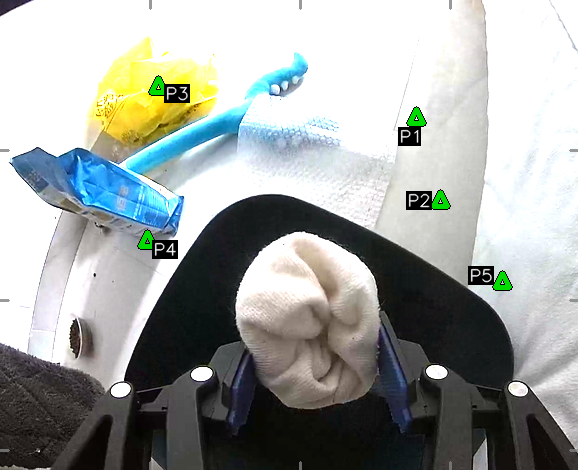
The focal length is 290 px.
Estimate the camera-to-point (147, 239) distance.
56.3cm
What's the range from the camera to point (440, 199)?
42.3cm
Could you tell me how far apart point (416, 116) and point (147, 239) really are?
60.9cm
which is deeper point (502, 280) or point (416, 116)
point (416, 116)
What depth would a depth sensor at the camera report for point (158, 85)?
53.8cm
